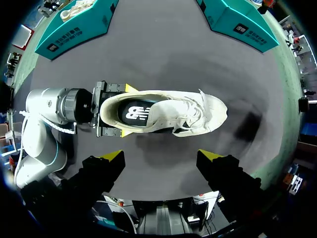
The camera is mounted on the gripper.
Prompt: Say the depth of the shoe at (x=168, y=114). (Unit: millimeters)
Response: Approx. 171 millimeters

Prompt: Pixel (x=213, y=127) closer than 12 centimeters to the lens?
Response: Nope

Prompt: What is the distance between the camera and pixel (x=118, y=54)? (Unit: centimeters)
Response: Approx. 26.7 centimeters

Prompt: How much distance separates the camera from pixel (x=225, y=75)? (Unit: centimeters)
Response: Approx. 27.6 centimeters

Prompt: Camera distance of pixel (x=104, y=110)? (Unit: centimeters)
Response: Approx. 15.3 centimeters

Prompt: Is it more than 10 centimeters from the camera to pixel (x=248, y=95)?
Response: Yep

